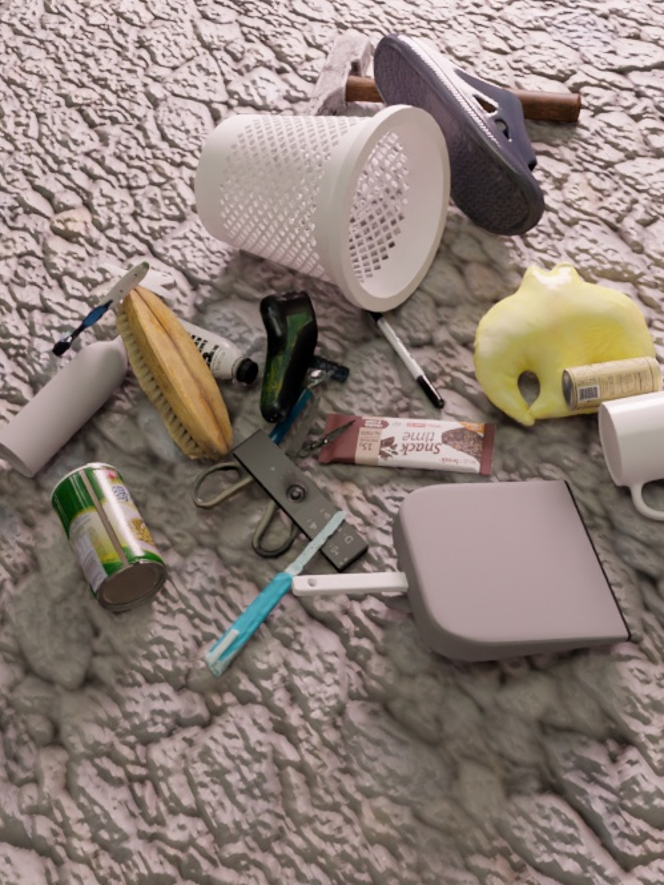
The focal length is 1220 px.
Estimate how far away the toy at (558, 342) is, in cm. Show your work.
Edges: (501, 412), (622, 292)
Physical size parallel to the image plane ≈ 15.7 cm
Size in the image = √((622 - 501)² + (412 - 292)²) = 170 px
Depth = focal length · physical size / size in the image = 1220 · 15.7 / 170 = 112.7 cm
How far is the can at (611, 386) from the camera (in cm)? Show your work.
Edges: (562, 392), (661, 376)
Physical size parallel to the image plane ≈ 8.9 cm
Size in the image = √((661 - 562)² + (392 - 376)²) = 100 px
Depth = focal length · physical size / size in the image = 1220 · 8.9 / 100 = 108.6 cm
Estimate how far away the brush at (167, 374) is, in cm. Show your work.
Edges: (127, 292), (223, 457)
Physical size parallel to the image plane ≈ 18.2 cm
Size in the image = √((223 - 127)² + (457 - 292)²) = 191 px
Depth = focal length · physical size / size in the image = 1220 · 18.2 / 191 = 116.3 cm
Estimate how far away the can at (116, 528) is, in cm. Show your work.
Edges: (76, 468), (140, 604)
Physical size parallel to the image plane ≈ 13.3 cm
Size in the image = √((140 - 76)² + (604 - 468)²) = 150 px
Depth = focal length · physical size / size in the image = 1220 · 13.3 / 150 = 108.2 cm
